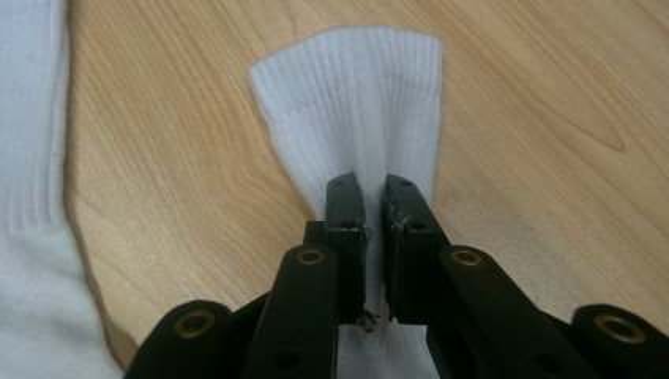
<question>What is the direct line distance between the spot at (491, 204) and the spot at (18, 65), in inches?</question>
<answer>6.7</answer>
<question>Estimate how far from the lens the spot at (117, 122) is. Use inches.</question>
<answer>4.7</answer>
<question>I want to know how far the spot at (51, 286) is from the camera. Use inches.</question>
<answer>4.0</answer>
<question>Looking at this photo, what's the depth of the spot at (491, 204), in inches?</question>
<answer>4.6</answer>
